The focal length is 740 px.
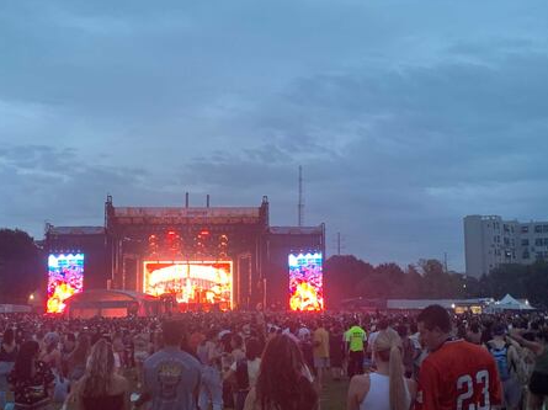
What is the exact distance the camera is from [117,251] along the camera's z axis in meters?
47.7

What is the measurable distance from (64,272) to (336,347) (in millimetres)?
30429

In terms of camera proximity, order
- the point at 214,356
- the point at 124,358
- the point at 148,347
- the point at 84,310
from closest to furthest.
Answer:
the point at 214,356 → the point at 148,347 → the point at 124,358 → the point at 84,310

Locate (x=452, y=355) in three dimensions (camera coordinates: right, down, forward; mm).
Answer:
(989, 834, 4122)

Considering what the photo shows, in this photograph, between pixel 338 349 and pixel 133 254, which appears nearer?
pixel 338 349

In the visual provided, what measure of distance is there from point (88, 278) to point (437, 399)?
4562cm

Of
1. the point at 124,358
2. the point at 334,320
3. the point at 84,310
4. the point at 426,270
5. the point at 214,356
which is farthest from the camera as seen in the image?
the point at 426,270

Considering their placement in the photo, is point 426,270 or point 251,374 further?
point 426,270

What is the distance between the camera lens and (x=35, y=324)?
25.3m

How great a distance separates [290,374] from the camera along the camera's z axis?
12.8ft

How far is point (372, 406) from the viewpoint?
13.8 feet

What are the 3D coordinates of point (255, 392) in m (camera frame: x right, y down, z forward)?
(-0.10, 1.01, 3.95)

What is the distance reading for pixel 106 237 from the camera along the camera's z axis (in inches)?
1801

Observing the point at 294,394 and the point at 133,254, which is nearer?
the point at 294,394

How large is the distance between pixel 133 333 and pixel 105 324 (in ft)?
12.1

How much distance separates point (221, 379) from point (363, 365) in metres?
5.22

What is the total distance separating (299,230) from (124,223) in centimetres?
1177

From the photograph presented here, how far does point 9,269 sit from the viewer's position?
75.2 m

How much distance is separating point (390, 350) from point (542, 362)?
5821 millimetres

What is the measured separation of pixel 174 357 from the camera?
5.18 meters

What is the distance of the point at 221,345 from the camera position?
1270 cm

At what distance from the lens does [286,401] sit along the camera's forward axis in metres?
3.85

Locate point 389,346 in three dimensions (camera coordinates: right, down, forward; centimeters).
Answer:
(66, 81, 424)
